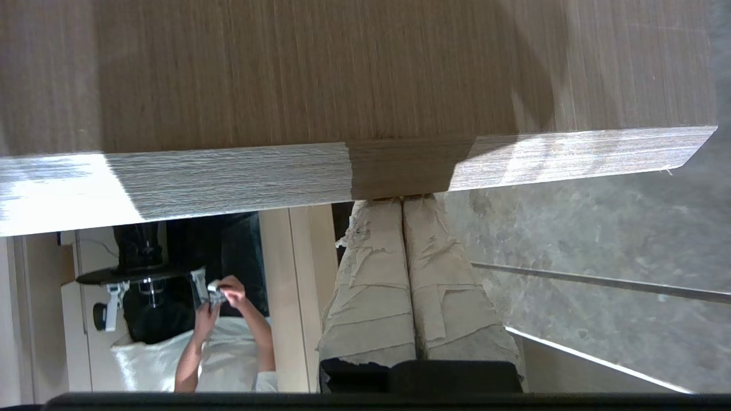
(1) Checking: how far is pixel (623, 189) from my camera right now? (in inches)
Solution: 9
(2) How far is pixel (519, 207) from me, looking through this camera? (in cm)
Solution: 32
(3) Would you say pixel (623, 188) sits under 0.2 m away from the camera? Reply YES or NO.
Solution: NO
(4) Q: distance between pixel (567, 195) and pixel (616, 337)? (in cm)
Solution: 10
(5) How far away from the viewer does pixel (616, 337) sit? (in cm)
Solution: 25
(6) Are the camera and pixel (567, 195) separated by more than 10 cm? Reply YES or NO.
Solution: YES
